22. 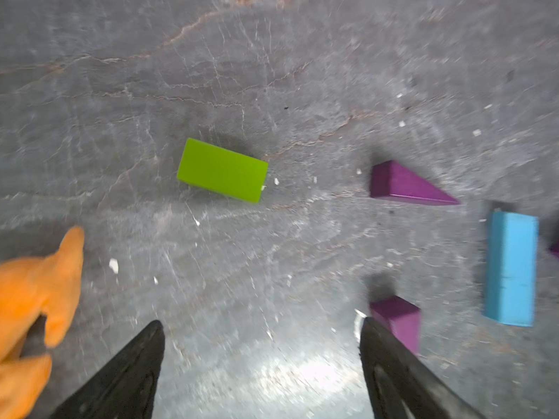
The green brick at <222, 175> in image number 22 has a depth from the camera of 164 mm.
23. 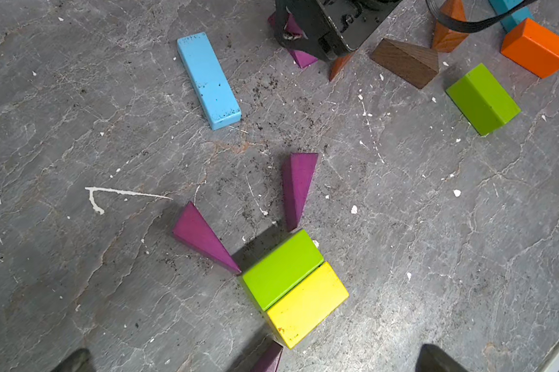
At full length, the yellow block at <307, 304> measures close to 60 mm.
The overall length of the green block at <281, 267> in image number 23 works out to 60 mm.
